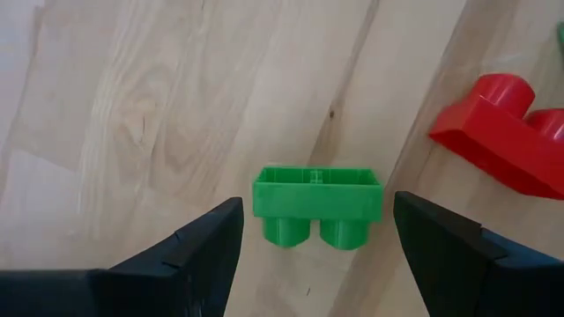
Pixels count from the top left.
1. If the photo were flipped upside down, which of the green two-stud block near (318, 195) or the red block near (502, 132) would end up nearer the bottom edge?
The red block.
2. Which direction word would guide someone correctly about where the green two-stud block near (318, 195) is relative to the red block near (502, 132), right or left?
Left.
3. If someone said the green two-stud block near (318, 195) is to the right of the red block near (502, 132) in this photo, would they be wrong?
Yes.
